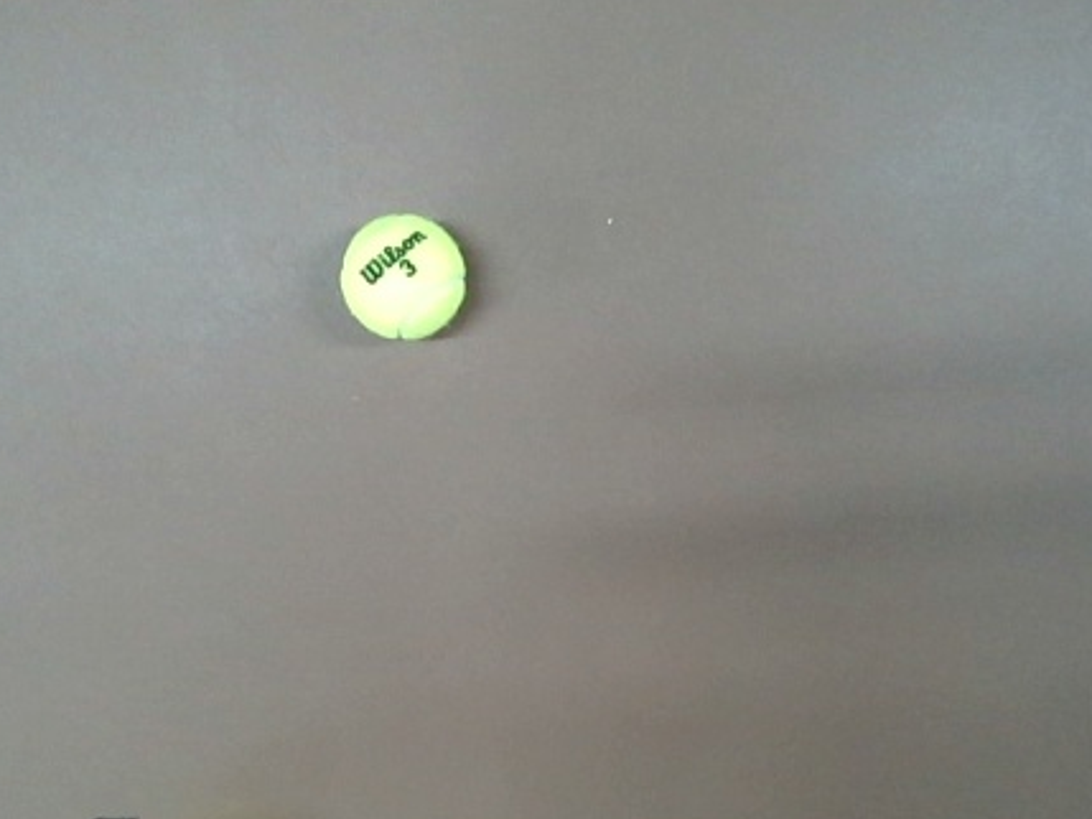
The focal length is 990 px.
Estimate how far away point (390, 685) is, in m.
0.64
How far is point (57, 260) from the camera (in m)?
0.58
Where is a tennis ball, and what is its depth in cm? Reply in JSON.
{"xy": [400, 265], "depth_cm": 52.4}
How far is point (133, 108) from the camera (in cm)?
56.5
